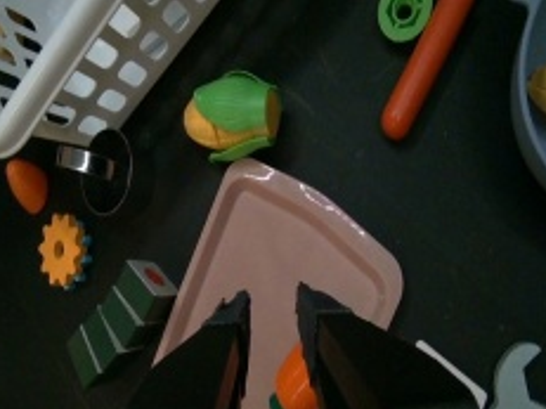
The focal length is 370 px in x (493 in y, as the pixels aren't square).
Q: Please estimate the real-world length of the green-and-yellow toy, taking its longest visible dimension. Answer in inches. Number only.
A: 3.0
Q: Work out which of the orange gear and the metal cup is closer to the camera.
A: metal cup
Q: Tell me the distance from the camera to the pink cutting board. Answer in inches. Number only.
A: 11.3
